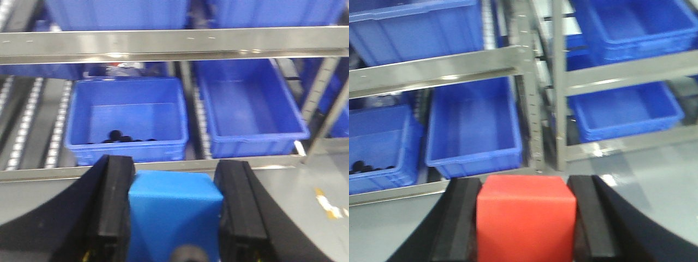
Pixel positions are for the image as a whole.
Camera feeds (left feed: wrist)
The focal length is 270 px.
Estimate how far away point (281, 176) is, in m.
1.25
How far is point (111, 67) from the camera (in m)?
1.20
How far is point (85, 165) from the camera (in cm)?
107.3
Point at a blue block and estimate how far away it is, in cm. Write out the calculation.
Location: (174, 213)
Endpoints: (174, 249), (176, 172)
Span in pixels = sqrt((176 - 174)^2 + (249 - 172)^2) = 77 px
True span: about 3.0 cm
Depth = focal length * true span / span in pixels = 270 * 3.0 / 77 = 10.5 cm
